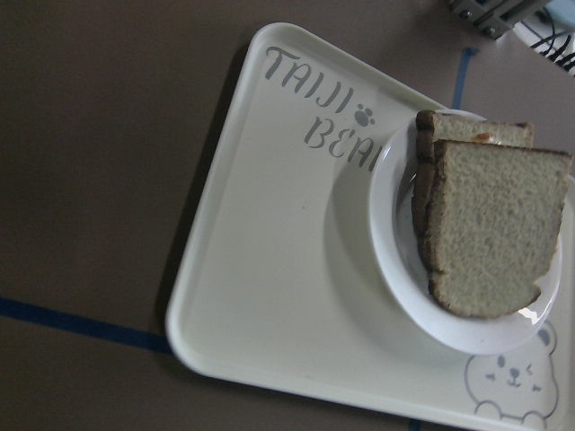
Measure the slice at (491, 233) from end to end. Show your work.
Physical size ≈ 13.6 cm
Edge pixels: (479, 316), (504, 145)
Size in pixels = sqrt((504 - 479)^2 + (316 - 145)^2) = 173 px
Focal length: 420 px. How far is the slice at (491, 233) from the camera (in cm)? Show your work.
Depth = focal length * physical size / size in pixels = 420 * 13.6 / 173 = 33.0 cm
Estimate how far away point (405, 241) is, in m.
0.330
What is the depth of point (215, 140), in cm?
29.7
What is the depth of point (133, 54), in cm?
28.8
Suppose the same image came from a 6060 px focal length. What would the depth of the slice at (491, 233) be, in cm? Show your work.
Depth = focal length * physical size / size in pixels = 6060 * 13.6 / 173 = 476.4 cm
